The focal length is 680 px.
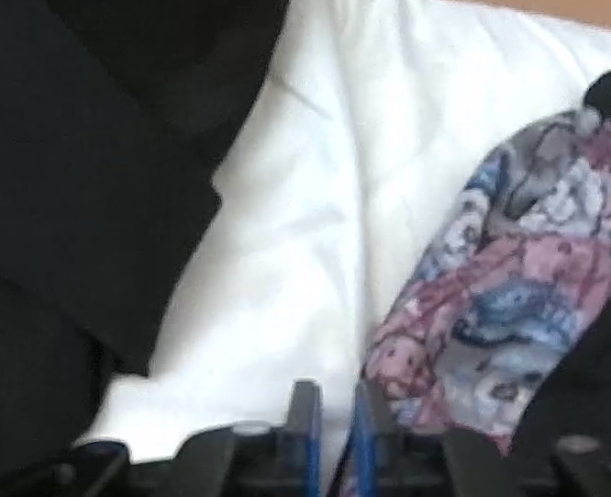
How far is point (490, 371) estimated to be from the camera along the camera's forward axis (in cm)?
15.4

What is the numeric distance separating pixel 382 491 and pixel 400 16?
0.190m

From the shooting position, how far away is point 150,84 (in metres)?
0.144

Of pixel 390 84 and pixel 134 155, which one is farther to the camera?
pixel 390 84

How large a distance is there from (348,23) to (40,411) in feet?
0.533

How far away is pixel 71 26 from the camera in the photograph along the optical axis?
0.131 m

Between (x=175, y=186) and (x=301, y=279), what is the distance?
45 millimetres

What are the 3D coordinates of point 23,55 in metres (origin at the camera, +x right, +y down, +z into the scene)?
(-0.058, -0.038, 0.124)

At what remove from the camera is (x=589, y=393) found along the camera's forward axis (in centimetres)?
15.3

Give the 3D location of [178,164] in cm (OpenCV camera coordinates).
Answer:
(-2.8, -1.8, 14.5)

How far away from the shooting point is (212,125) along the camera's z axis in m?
0.155

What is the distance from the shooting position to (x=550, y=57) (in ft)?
0.803

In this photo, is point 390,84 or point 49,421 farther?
point 390,84

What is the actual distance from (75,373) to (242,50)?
3.32 inches

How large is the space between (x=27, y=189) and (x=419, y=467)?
9.1 cm

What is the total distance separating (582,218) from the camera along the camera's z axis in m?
0.168

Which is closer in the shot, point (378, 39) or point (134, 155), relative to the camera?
point (134, 155)

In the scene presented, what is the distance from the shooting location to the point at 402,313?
0.524ft

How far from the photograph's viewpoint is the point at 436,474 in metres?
0.094

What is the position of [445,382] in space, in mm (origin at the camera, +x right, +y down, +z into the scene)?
(33, 32, 154)
